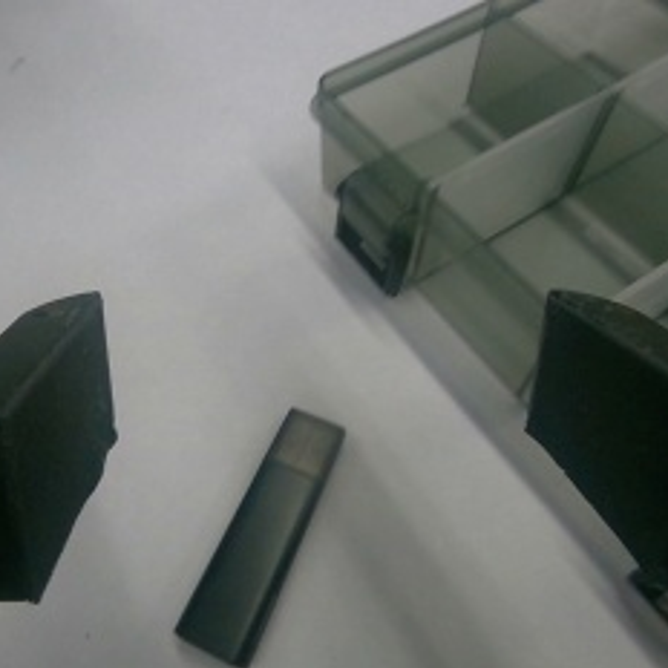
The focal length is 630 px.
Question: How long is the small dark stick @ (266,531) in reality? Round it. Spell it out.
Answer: Six centimetres.

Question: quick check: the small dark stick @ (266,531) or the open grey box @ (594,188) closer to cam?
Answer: The small dark stick.

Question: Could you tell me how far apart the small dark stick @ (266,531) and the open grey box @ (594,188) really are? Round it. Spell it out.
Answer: Fourteen centimetres.

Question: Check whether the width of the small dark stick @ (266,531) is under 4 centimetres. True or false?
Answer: True.

